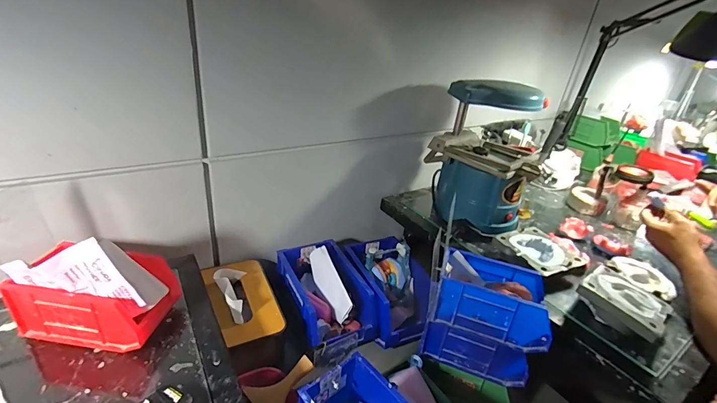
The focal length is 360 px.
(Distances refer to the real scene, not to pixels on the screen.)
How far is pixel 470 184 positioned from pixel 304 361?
47.4cm

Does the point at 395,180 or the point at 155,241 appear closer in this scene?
the point at 155,241

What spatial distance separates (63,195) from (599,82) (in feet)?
5.171

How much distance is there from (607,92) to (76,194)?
1.650 metres

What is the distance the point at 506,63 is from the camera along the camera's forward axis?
1.031 m

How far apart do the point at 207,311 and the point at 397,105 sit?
0.597 m

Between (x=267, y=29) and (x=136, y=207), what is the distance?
39.5 cm

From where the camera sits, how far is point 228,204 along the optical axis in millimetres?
719

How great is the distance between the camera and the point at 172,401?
0.395 m

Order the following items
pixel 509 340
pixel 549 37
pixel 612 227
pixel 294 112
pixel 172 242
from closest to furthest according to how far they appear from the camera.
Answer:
pixel 509 340 → pixel 172 242 → pixel 294 112 → pixel 612 227 → pixel 549 37

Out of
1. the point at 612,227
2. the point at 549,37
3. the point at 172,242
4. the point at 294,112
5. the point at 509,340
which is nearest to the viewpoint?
the point at 509,340

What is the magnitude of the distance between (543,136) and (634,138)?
40.5 centimetres

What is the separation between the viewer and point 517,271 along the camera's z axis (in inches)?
22.94

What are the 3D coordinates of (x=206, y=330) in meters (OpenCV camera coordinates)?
(-0.217, 0.184, 0.511)

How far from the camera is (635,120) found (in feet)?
4.765

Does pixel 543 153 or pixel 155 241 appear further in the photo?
pixel 543 153

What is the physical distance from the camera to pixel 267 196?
0.771m

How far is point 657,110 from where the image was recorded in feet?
5.271

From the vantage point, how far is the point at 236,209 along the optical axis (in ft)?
2.411

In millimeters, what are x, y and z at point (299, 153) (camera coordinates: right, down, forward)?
(-127, -106, 778)

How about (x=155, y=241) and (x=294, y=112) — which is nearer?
(x=155, y=241)

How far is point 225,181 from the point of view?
0.694 m

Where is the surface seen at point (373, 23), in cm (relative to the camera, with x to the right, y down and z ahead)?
(3.3, -39.2, 78.7)
